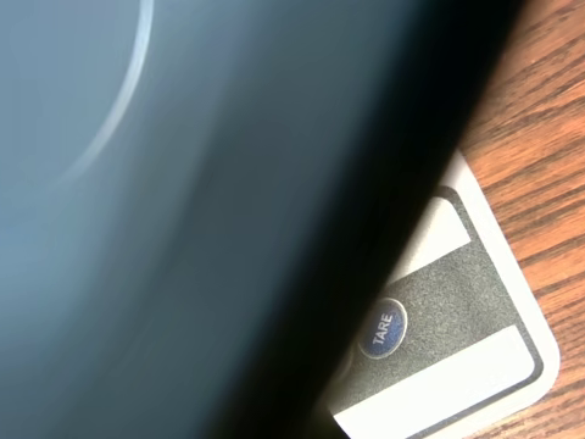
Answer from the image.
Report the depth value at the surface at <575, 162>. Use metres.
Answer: The camera is separated from the surface at <575, 162> by 0.107 metres.
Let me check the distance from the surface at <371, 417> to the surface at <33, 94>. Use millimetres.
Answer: From the surface at <371, 417> to the surface at <33, 94> it is 130 millimetres.
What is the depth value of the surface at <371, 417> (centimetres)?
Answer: The surface at <371, 417> appears at a camera distance of 9.9 centimetres.
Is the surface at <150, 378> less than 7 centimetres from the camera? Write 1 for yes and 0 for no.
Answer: 0
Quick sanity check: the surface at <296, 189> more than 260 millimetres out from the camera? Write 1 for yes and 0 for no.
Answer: 0
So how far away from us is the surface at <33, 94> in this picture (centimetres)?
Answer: From the lens, the surface at <33, 94> is about 11.3 centimetres away.
